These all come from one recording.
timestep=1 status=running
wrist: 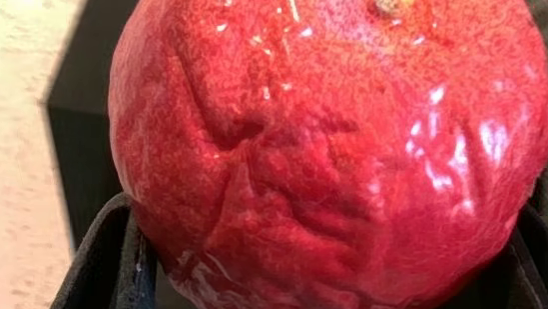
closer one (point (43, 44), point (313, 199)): point (313, 199)
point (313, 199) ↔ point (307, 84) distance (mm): 14
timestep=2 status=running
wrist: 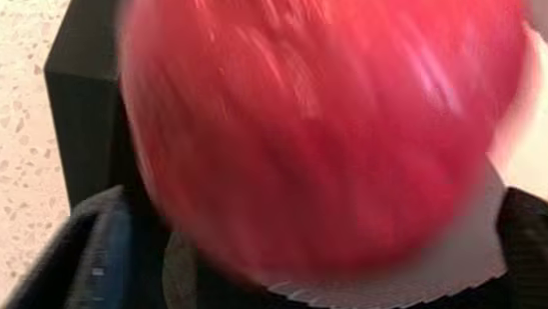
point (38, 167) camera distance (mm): 206
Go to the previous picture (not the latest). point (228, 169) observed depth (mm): 87
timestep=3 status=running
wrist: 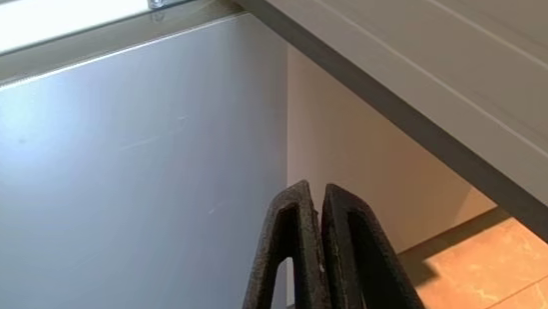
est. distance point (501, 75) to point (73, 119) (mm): 456
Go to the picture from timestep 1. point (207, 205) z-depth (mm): 90
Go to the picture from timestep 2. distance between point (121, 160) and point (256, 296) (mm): 54
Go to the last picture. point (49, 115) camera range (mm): 679
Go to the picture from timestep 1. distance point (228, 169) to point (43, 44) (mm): 189
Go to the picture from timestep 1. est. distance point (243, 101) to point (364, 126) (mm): 16
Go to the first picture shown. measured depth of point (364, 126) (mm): 80
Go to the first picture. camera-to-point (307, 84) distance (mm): 82
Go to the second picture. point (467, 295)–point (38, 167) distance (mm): 136
